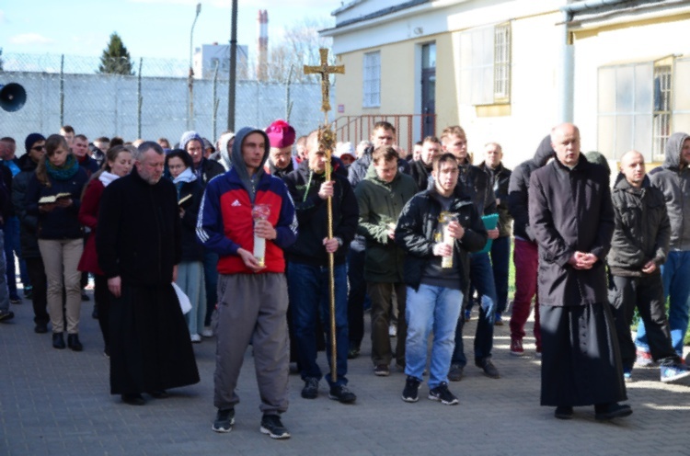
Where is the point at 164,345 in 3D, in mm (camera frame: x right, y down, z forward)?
(-1467, 952, 8891)

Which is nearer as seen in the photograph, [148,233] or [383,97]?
[148,233]

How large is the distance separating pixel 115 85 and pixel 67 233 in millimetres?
24592

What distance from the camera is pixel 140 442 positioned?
7.43 m

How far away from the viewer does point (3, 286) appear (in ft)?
41.8

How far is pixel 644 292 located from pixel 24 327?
6.85 metres

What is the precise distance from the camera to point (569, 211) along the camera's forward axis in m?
8.30

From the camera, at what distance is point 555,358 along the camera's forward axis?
8.36 meters

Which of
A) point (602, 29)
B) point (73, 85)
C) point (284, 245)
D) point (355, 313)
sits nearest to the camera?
point (284, 245)

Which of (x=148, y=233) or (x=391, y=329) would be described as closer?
(x=148, y=233)

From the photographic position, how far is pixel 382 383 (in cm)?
955

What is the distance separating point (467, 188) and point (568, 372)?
2.14m

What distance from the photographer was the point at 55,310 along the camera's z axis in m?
11.1

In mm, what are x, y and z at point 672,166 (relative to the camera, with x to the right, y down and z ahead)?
(3064, -572, 10234)

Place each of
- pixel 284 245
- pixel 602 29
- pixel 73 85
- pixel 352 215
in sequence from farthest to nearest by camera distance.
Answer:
pixel 73 85
pixel 602 29
pixel 352 215
pixel 284 245

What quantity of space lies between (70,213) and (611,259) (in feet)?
17.5

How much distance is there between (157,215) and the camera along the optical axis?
349 inches

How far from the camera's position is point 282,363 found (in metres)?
7.75

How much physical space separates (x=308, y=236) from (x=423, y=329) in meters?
1.20

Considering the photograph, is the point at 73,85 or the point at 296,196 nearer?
the point at 296,196

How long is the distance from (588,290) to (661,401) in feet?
4.57

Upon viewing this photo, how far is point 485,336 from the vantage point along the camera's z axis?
32.6ft

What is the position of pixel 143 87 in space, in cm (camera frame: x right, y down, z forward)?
(-650, -453, 3541)
